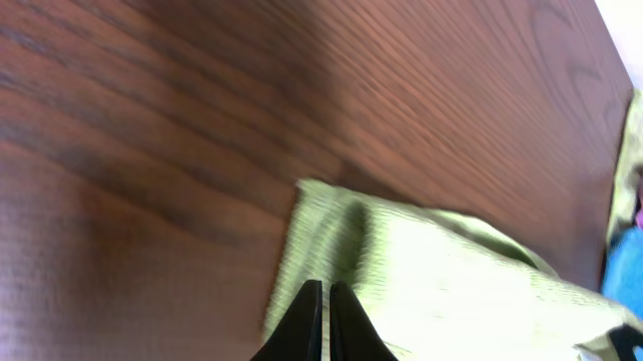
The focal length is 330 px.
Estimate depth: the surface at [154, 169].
I'd say 11.6 cm.
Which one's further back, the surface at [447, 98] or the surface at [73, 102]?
Looks like the surface at [447, 98].
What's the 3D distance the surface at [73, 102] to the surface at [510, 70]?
That's roughly 29.3 cm.
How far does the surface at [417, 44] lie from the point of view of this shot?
It's about 19.6 cm away.
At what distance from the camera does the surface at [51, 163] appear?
The camera is 9.9 cm from the surface at [51, 163].
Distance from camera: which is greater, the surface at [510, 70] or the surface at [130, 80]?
I think the surface at [510, 70].
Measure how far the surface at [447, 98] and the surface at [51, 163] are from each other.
I get 20.9 cm.
